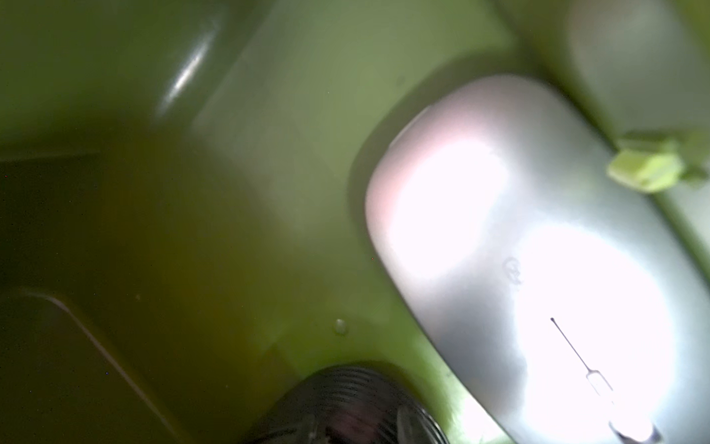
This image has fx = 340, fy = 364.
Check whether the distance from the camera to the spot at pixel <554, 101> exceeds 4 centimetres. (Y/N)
Y
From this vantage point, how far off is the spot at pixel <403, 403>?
I'd say 10.5 centimetres.
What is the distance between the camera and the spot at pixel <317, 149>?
The spot at pixel <317, 149> sits about 10.5 centimetres away.
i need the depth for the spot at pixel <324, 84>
It's roughly 10.1 centimetres from the lens.
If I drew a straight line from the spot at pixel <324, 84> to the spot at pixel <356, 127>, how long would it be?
They're about 1.5 centimetres apart.
